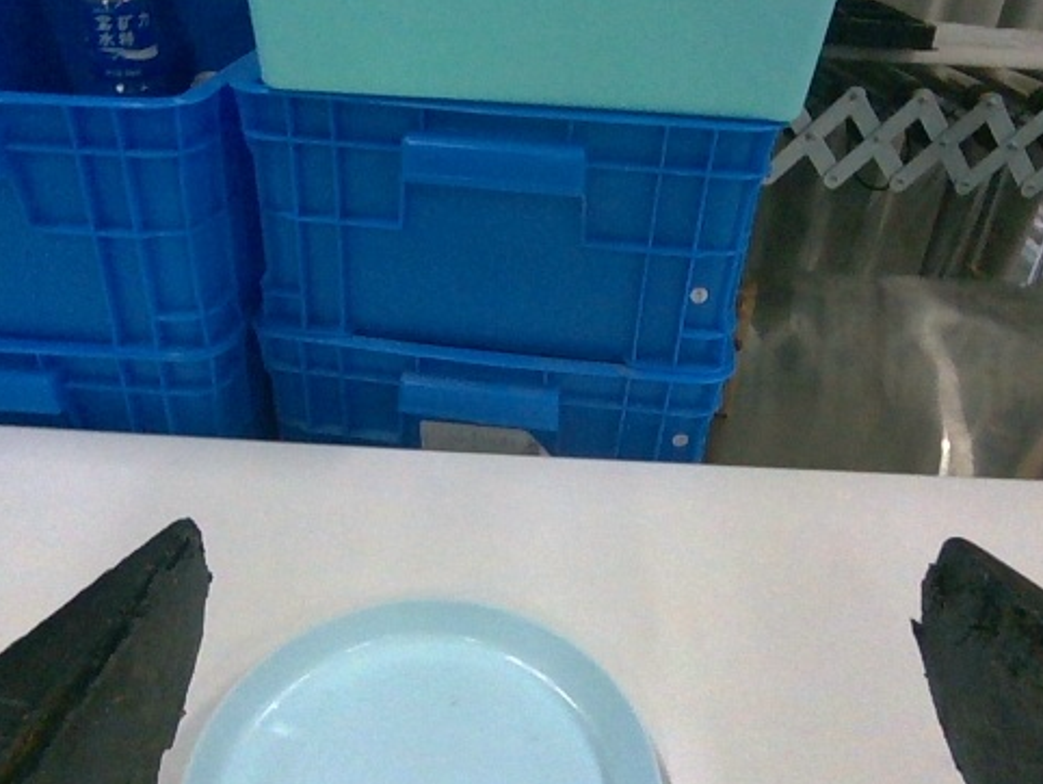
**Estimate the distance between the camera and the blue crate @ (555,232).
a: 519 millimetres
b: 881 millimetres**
a

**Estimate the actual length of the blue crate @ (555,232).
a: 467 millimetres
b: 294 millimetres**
b

